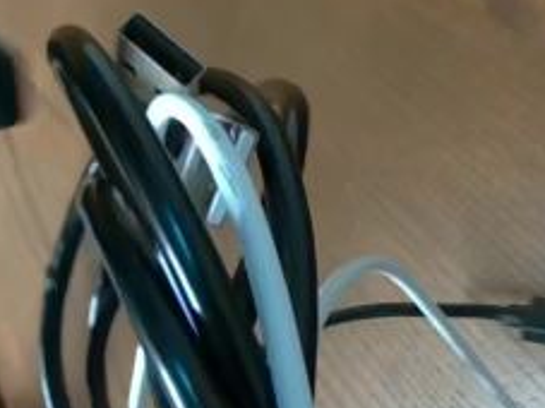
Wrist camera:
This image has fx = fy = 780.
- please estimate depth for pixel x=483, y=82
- Pixel x=483, y=82 sits about 274 mm away.
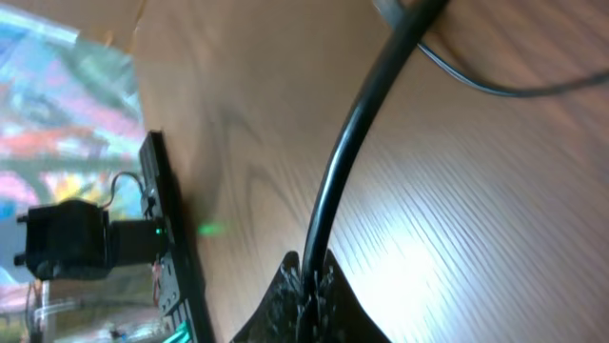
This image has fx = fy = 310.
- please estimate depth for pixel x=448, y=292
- Pixel x=448, y=292 sits about 189 mm away.
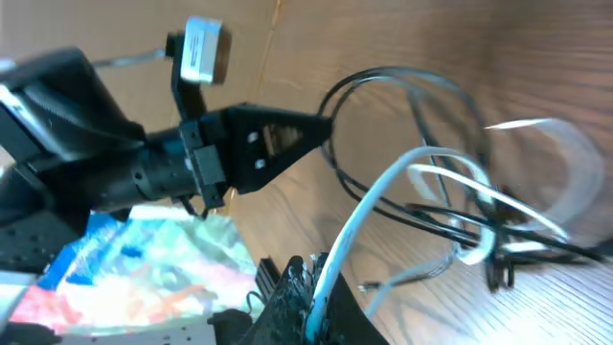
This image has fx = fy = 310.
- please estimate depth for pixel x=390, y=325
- Pixel x=390, y=325 sits about 387 mm away.
